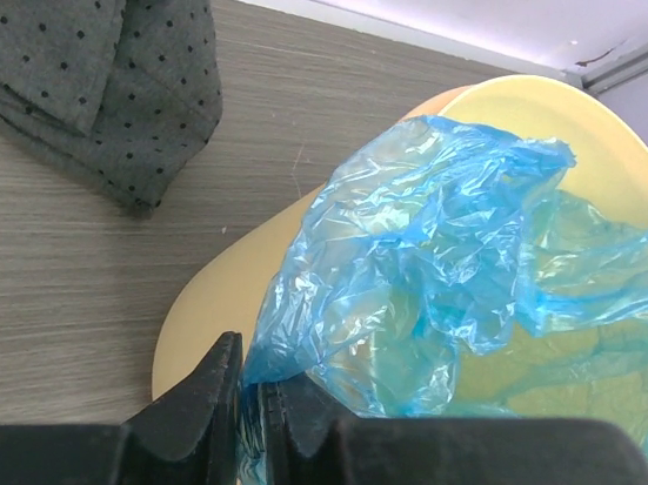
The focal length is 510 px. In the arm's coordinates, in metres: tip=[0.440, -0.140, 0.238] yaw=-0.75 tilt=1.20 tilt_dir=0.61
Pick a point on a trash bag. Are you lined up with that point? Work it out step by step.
Trash bag: at (468, 302)
Where the gripper would land if lowered straight down: (250, 345)
Error right in the picture ~ 0.074 m
Error up in the picture ~ 0.018 m
Picture right, in the arm's axes = (cos(yaw), sin(yaw)) = (cos(-0.75), sin(-0.75)) = (0.732, -0.682)
Picture up, in the arm's axes = (-sin(yaw), cos(yaw)) = (0.682, 0.732)
Move = error right * picture right + error up * picture up = 0.074 * (0.732, -0.682) + 0.018 * (0.682, 0.732) = (0.066, -0.037) m
Goal = tip + move = (0.440, -0.140) + (0.066, -0.037) = (0.506, -0.177) m
Length of the move = sqrt(0.066**2 + (-0.037)**2) = 0.076 m
Lined up (within 0.02 m)? 0.076 >= 0.02, so no
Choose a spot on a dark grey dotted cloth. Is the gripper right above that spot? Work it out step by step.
Dark grey dotted cloth: at (87, 73)
Where the gripper would land if lowered straight down: (250, 345)
Error right in the picture ~ -0.037 m
Error up in the picture ~ 0.183 m
Picture right, in the arm's axes = (cos(yaw), sin(yaw)) = (cos(-0.75), sin(-0.75)) = (0.732, -0.682)
Picture up, in the arm's axes = (-sin(yaw), cos(yaw)) = (0.682, 0.732)
Move = error right * picture right + error up * picture up = -0.037 * (0.732, -0.682) + 0.183 * (0.682, 0.732) = (0.098, 0.159) m
Goal = tip + move = (0.440, -0.140) + (0.098, 0.159) = (0.538, 0.019) m
Length of the move = sqrt(0.098**2 + 0.159**2) = 0.187 m
Lined up (within 0.02 m)? 0.187 >= 0.02, so no
